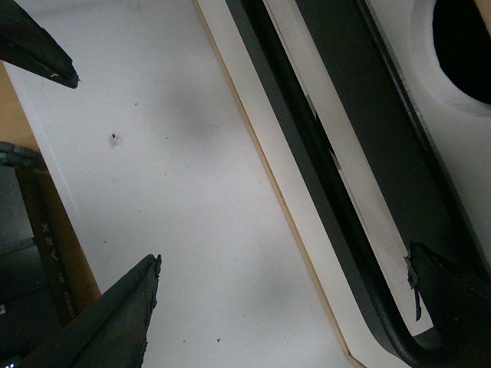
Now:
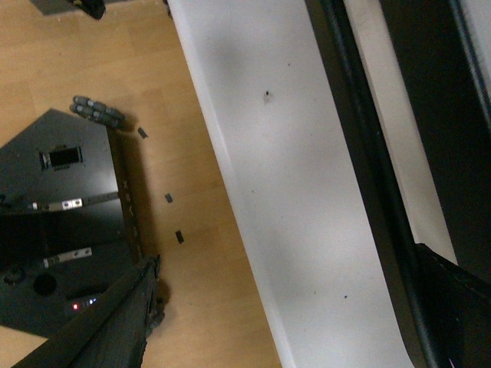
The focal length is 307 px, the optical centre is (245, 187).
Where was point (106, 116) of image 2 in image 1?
[15, 156]
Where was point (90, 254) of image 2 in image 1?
[3, 312]
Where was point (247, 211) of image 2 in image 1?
[100, 263]
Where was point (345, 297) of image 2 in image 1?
[218, 340]
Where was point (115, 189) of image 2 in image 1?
[30, 235]
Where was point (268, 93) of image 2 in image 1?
[114, 135]
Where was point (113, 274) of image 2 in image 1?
[34, 330]
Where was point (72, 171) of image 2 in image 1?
out of view
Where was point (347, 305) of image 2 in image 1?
[221, 349]
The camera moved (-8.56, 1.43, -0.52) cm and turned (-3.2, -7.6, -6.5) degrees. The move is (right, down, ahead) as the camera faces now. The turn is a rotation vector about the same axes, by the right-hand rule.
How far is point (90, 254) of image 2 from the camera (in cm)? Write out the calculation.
In image 1: (3, 312)
Lens distortion: small
Corrected for the turn = (3, 312) rotated by (3.2, 7.6, 6.5) degrees = (57, 260)
Parallax in x = 57 - 90 = -33 px
Pixels from centre = 57 - 245 = -188 px
Depth = (focal length * move right - pixels from centre * move ahead) / parallax = (307 * (-8.56) - (-188) * (-0.52)) / (-33) = (-2627.92 - 97.76) / (-33) = -2725.68 / (-33) = 82.6 cm
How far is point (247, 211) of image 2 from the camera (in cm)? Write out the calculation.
In image 1: (100, 263)
Lens distortion: small
Corrected for the turn = (100, 263) rotated by (3.2, 7.6, 6.5) degrees = (142, 228)
Parallax in x = 142 - 247 = -105 px
Pixels from centre = 142 - 245 = -103 px
Depth = (focal length * move right - pixels from centre * move ahead) / parallax = (307 * (-8.56) - (-103) * (-0.52)) / (-105) = (-2627.92 - 53.56) / (-105) = -2681.48 / (-105) = 25.5 cm
